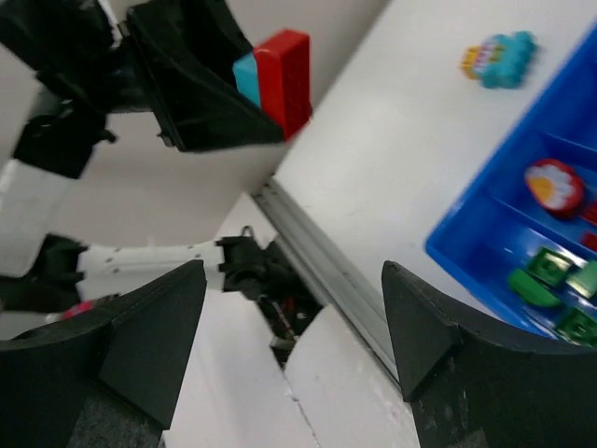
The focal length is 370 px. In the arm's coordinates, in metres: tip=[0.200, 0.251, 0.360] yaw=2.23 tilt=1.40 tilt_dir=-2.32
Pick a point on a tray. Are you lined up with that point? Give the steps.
Tray: at (496, 228)
Going straight down, the gripper lands at: (533, 351)
Offset right in the picture ≈ -0.005 m
Offset up in the picture ≈ 0.139 m
Picture right, in the arm's axes = (cos(yaw), sin(yaw)) = (cos(2.23), sin(2.23)) = (-0.612, 0.790)
Picture up, in the arm's axes = (-sin(yaw), cos(yaw)) = (-0.790, -0.612)
Move = offset right * picture right + offset up * picture up = -0.005 * (-0.612, 0.790) + 0.139 * (-0.790, -0.612) = (-0.107, -0.089) m
New position = tip + move = (0.200, 0.251) + (-0.107, -0.089) = (0.093, 0.162) m
Length of the move = sqrt((-0.107)^2 + (-0.089)^2) = 0.139 m
Lined up (within 0.02 m)? 0.139 >= 0.02, so no
